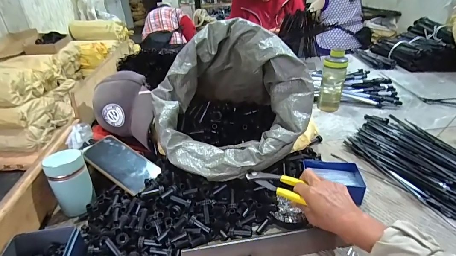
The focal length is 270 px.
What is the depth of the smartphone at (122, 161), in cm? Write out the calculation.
Edges: (89, 146), (145, 187)
Actual span parallel to the image plane ≈ 14.3 cm
Apparent span = √((145 - 89)² + (187 - 146)²) = 69 px
Depth = focal length · actual span / apparent span = 270 · 14.3 / 69 = 56.0 cm
